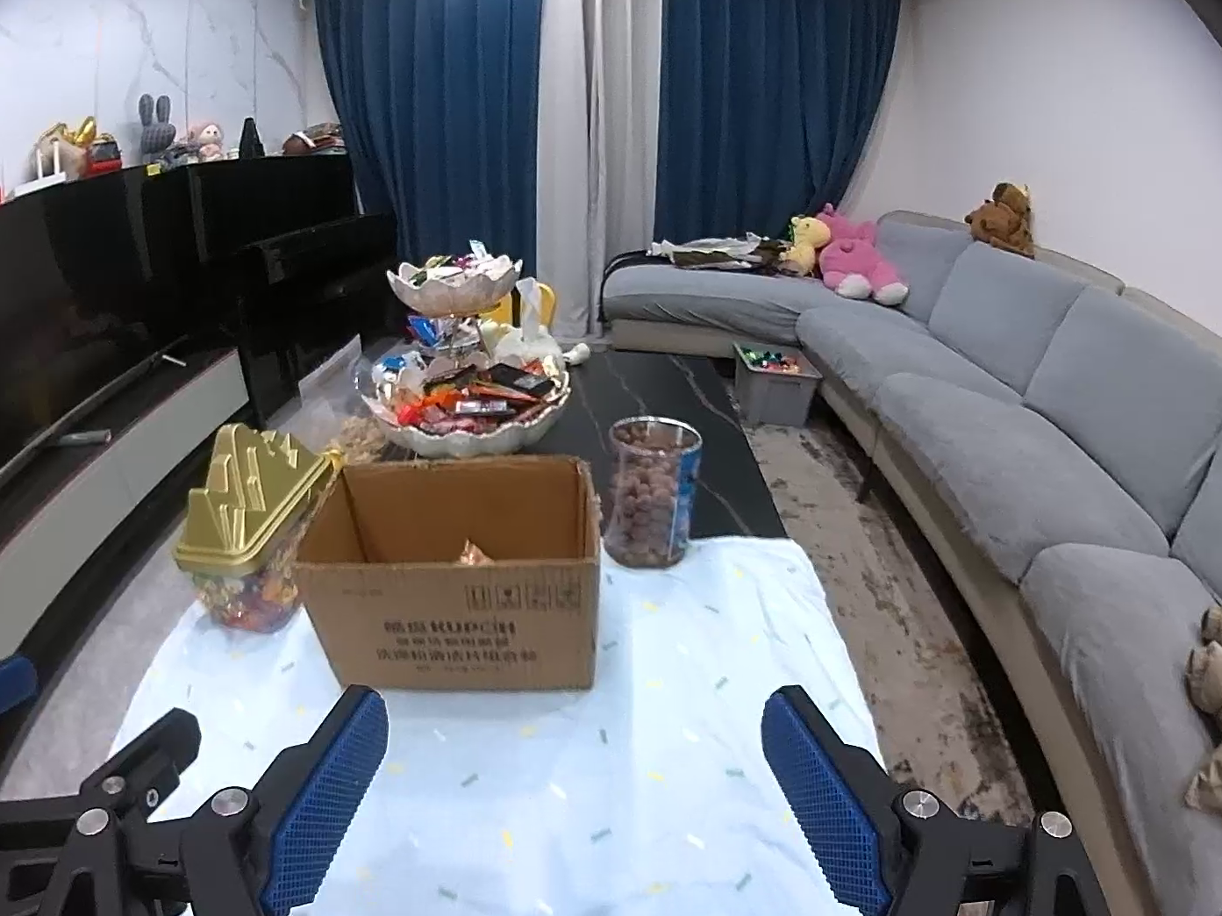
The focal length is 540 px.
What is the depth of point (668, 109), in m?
2.00
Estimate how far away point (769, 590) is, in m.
0.55
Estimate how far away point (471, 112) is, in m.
2.00
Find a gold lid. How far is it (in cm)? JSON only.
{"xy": [261, 477], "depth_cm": 49.3}
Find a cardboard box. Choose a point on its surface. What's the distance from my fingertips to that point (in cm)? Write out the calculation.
Where the fingertips would meet: at (579, 686), depth ≈ 12.9 cm
Cardboard box: at (403, 616), depth ≈ 39.4 cm
Forward = object depth − fingertip depth = 39.4 − 12.9 = 26.5 cm
Right of the fingertips ≈ -13.2 cm
Down from the fingertips ≈ 2.3 cm
Distance = √(forward² + right² + down²) = √(26.5² + (-13.2)² + 2.3²) = 29.7 cm
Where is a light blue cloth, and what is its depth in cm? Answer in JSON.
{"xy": [559, 882], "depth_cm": 32.4}
